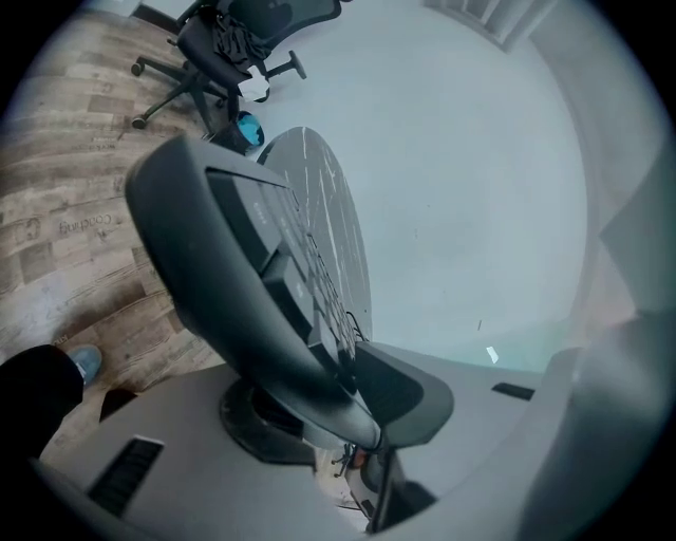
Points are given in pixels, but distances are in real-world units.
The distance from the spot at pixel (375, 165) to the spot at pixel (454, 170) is 40.4 cm.
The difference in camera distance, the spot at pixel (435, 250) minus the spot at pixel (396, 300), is -12.5 cm.
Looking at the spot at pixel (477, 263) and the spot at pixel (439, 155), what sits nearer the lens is the spot at pixel (439, 155).
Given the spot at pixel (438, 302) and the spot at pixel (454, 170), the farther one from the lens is the spot at pixel (438, 302).
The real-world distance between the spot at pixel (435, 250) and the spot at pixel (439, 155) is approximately 48.8 cm.
